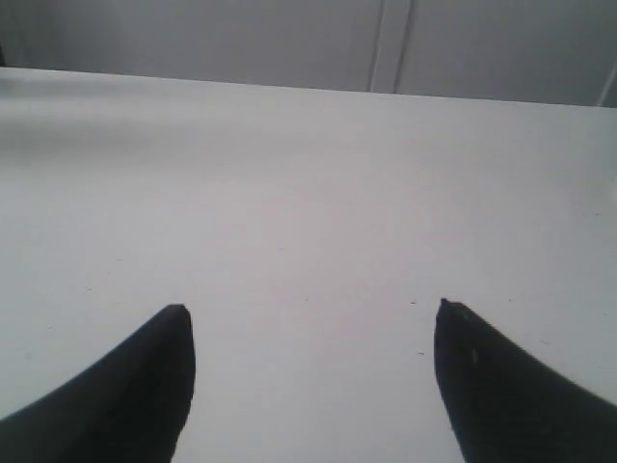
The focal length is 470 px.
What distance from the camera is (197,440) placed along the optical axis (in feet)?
0.83

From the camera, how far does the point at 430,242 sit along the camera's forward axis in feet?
1.39

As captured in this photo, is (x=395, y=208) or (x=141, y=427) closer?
(x=141, y=427)

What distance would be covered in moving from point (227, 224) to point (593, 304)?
0.993ft

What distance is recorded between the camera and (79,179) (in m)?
0.45

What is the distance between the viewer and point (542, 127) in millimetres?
674

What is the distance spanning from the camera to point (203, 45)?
0.73 m

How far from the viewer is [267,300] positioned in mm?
344

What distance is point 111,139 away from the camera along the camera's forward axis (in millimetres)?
528

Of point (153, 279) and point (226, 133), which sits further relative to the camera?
point (226, 133)

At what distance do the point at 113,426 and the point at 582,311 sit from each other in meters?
0.38

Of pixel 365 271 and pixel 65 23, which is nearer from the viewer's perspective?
pixel 365 271

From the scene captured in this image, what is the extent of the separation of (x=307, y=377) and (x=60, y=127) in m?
0.42

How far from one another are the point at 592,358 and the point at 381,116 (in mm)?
408

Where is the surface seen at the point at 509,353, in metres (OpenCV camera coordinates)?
(0.038, 0.027, 0.091)

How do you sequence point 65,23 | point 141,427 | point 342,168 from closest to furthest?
1. point 141,427
2. point 342,168
3. point 65,23

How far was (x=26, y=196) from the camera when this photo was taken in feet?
1.37

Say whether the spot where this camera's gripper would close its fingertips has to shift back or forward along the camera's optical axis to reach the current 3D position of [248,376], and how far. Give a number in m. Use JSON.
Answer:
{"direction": "forward", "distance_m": 0.169}

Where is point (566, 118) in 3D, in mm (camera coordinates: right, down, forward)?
(388, -137, 716)

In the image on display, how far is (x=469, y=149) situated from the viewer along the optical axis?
1.942 feet

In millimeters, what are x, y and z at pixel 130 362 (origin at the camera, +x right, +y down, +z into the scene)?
(-32, 28, 88)

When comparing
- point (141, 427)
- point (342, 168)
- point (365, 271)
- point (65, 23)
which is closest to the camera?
point (141, 427)

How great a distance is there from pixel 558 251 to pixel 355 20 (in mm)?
439

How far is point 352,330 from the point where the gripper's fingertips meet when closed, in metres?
0.22

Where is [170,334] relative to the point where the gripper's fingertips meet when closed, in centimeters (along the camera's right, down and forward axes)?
(-3.0, -0.6, -1.9)

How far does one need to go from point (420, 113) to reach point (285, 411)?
1.656 ft

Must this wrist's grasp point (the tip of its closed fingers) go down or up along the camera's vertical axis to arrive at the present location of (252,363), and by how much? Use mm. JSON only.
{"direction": "down", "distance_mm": 63}
